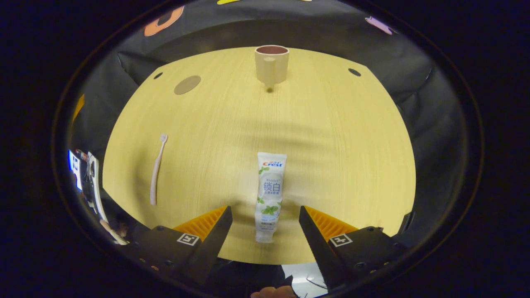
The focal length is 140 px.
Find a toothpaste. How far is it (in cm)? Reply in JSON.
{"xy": [271, 162], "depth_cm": 19.6}
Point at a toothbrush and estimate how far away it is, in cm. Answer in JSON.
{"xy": [164, 135], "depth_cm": 23.0}
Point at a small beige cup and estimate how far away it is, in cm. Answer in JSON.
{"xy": [269, 78], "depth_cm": 21.5}
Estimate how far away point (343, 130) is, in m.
0.21
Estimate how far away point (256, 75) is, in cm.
26.2
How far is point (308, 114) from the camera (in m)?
0.22
